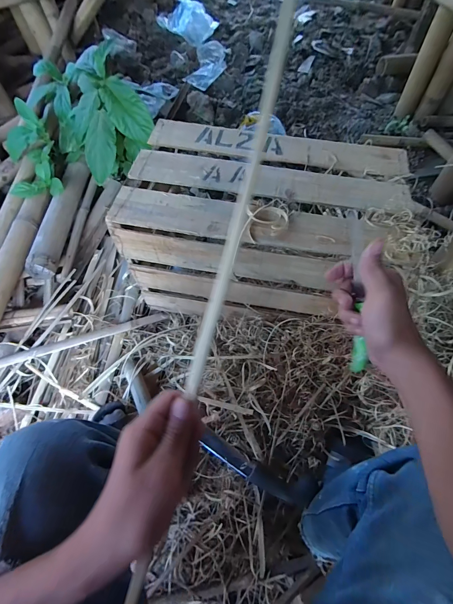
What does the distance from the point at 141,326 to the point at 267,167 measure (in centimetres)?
53.2

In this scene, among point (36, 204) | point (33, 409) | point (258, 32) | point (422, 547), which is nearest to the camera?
point (422, 547)

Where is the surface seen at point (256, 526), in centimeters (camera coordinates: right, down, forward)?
(6.3, 46.3, 60.2)

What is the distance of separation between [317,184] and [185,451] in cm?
56.9

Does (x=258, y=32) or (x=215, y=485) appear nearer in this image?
(x=215, y=485)

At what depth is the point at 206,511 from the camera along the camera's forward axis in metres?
0.62

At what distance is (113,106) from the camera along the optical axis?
869 mm

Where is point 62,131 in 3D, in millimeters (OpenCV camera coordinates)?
(-581, -605, 1033)

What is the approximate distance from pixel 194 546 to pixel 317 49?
7.149 feet

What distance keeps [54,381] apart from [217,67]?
1.64m

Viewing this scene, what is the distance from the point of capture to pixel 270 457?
64.7cm

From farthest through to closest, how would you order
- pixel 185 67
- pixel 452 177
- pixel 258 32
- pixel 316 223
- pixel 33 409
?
pixel 258 32, pixel 185 67, pixel 452 177, pixel 33 409, pixel 316 223

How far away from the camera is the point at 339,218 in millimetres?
561

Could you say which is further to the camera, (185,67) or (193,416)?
(185,67)

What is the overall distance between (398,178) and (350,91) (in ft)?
3.67

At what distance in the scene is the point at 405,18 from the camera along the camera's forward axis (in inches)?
65.43

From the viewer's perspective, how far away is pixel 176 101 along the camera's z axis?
134.8 cm

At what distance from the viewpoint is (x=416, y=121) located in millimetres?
1255

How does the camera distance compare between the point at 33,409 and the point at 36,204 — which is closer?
the point at 33,409

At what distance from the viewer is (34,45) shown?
4.716 feet

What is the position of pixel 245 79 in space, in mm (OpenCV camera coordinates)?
(95, -1119, 1465)

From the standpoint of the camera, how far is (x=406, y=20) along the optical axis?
1.66 metres

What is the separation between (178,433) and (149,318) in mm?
651
